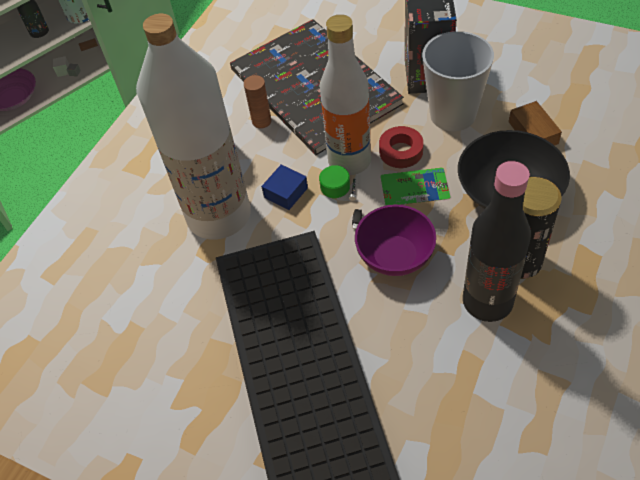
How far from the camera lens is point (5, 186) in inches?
73.92

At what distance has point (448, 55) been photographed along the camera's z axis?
102.5 cm

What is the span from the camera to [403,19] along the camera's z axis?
1193 millimetres

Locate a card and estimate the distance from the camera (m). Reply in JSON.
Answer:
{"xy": [415, 186], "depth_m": 0.995}

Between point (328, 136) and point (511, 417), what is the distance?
0.414 meters

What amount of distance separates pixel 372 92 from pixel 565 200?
314mm

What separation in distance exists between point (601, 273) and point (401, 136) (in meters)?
0.320

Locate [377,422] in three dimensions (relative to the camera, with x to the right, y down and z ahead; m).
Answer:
(0.061, 0.194, 0.797)

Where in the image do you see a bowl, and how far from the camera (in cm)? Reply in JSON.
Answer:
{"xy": [395, 239], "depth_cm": 94.4}

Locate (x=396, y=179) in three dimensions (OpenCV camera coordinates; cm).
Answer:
(10.3, -8.1, 100.4)

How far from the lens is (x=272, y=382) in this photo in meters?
0.831

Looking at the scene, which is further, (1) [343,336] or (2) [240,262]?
(2) [240,262]

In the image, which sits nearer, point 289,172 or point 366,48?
point 289,172

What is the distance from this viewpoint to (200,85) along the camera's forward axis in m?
0.784

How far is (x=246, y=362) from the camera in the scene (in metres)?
0.851

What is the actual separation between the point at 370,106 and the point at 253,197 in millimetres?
218

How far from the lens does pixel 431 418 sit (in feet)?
2.656

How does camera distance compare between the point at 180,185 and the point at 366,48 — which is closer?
the point at 180,185

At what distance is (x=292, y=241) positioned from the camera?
94.0 cm
